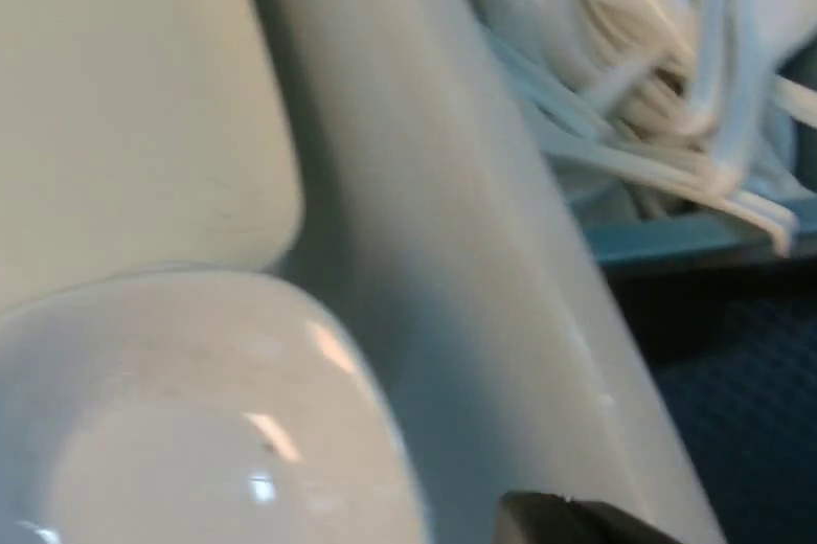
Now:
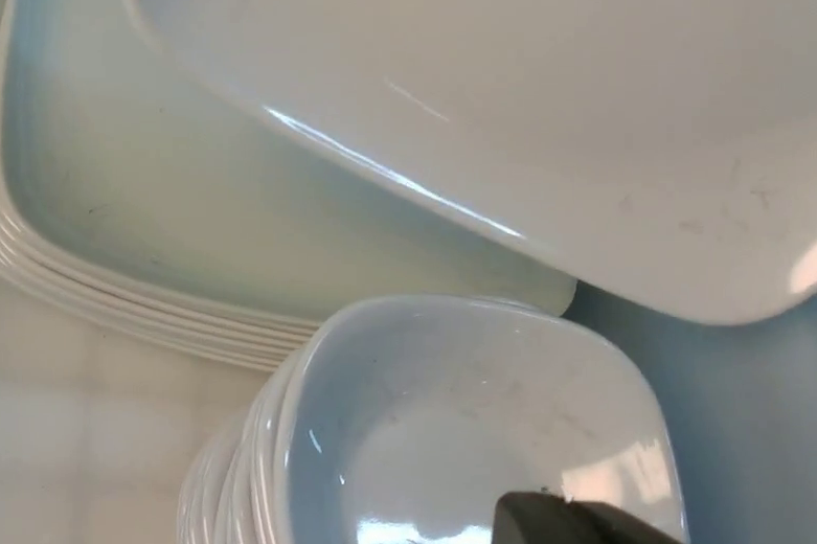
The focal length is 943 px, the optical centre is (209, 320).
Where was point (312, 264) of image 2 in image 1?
[29, 270]
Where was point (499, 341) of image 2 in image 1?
[164, 312]
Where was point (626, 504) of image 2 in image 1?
[348, 438]
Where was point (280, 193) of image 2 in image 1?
out of view
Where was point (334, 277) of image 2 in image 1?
[57, 276]
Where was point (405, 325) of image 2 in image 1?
[49, 332]
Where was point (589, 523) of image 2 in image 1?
on the gripper
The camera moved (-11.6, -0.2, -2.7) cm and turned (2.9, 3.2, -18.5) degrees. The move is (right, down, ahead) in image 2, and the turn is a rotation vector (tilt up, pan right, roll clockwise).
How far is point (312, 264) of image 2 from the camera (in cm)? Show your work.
Same point in image 1: (29, 270)
Lens distortion: small
Without the rotation = (29, 270) rotated by (-2.9, -3.2, 18.5) degrees = (-7, 253)
Disparity in x = -7 - 312 = -319 px
Pixels from centre = -7 - 209 = -216 px
Depth = (focal length * move right - pixels from centre * move ahead) / disparity = (943 * (-11.6) - (-216) * (-2.7)) / (-319) = (-10938.8 - 583.2) / (-319) = -11522 / (-319) = 36.1 cm
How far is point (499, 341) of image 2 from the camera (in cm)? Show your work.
Same point in image 1: (164, 312)
Lens distortion: small
Without the rotation = (164, 312) rotated by (-2.9, -3.2, 18.5) degrees = (109, 337)
Disparity in x = 109 - 499 = -390 px
Pixels from centre = 109 - 209 = -100 px
Depth = (focal length * move right - pixels from centre * move ahead) / disparity = (943 * (-11.6) - (-100) * (-2.7)) / (-390) = (-10938.8 - 270) / (-390) = -11208.8 / (-390) = 28.7 cm
